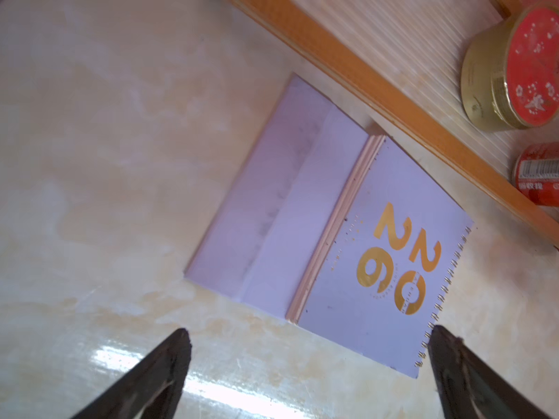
remaining fingertip advance to the lilac calendar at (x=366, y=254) ... 3.4 inches.
lateral correction for the lilac calendar ... Right.
